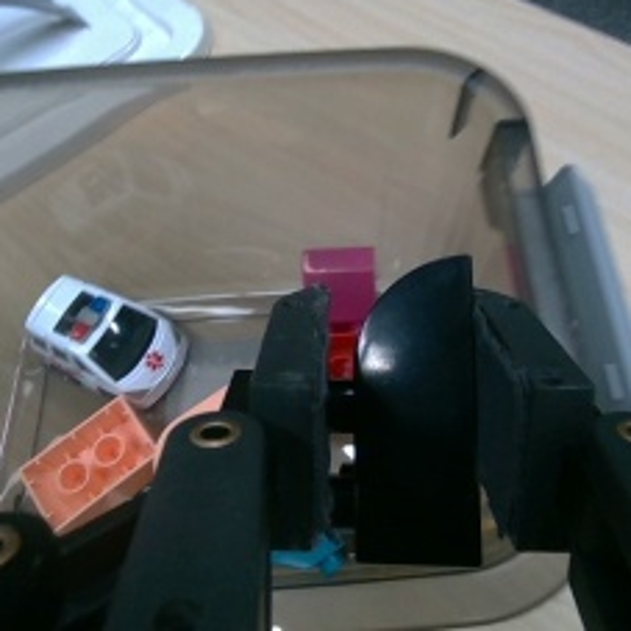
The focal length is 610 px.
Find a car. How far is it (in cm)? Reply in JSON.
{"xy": [101, 337], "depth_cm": 25.0}
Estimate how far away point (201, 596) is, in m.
0.05
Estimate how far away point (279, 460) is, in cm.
7.6
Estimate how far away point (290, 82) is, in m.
0.20
